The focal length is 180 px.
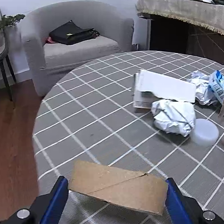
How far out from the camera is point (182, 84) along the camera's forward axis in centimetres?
19.5

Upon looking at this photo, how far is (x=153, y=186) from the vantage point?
3.67 inches

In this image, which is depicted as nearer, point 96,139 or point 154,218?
point 154,218

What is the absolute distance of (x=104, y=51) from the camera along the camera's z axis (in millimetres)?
1072

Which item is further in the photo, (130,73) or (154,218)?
(130,73)

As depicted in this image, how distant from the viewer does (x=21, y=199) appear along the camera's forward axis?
628 millimetres

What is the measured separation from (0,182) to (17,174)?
10.4cm

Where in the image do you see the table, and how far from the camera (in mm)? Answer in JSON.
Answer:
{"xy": [117, 146], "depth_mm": 188}

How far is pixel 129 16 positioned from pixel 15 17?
2.858ft

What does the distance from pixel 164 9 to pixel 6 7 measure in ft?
4.355

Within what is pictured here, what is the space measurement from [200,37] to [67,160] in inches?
68.69

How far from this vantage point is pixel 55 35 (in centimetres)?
119.4

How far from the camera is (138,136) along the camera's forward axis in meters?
0.199

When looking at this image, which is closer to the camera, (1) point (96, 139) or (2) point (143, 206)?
(2) point (143, 206)

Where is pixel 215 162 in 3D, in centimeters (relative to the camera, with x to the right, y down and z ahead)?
(11.5, 5.3, 16.3)

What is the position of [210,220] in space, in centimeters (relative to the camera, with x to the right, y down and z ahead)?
(4.6, 4.8, 5.9)

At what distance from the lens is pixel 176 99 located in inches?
7.57

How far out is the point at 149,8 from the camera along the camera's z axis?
137.9cm
